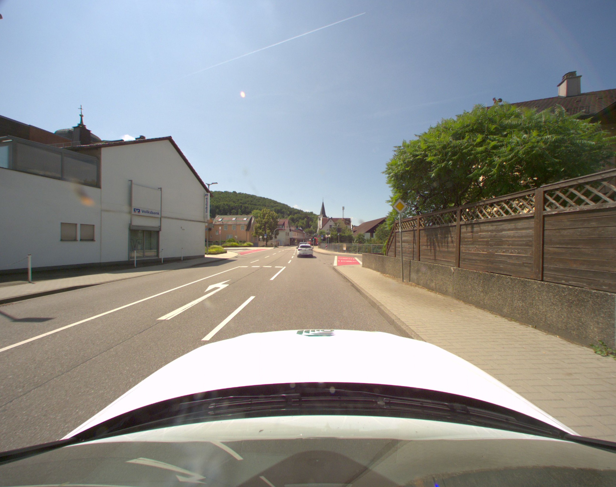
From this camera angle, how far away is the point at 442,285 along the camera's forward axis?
632 cm

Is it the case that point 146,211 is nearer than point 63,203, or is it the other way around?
point 63,203

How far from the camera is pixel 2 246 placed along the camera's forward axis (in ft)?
32.4

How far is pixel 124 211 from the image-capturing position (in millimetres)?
14845

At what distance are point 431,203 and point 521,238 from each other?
5470 millimetres

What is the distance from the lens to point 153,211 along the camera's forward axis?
16501 millimetres

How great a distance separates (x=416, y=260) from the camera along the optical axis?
312 inches

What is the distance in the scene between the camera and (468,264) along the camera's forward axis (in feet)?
17.9

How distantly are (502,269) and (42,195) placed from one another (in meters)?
18.1

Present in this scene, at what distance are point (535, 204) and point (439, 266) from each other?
2.89 meters

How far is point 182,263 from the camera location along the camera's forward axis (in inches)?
670

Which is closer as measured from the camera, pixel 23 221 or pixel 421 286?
pixel 421 286

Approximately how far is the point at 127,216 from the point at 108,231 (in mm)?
1438

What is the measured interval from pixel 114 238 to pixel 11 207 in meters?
4.43

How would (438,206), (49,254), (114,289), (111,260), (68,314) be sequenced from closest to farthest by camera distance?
(68,314) → (114,289) → (438,206) → (49,254) → (111,260)

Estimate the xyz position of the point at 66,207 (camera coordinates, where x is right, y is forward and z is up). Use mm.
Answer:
(-12778, 11989, 1763)

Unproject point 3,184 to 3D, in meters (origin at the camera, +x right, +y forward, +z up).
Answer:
(-13.22, 9.87, 2.44)

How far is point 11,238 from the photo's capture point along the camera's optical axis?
1013 cm

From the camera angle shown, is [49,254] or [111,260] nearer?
[49,254]

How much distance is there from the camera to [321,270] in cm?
1357

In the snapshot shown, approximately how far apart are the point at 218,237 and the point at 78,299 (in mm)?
66228

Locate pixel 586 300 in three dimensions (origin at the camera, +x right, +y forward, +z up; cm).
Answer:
(366, 308, -77)

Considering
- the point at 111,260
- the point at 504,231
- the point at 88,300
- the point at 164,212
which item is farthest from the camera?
the point at 164,212
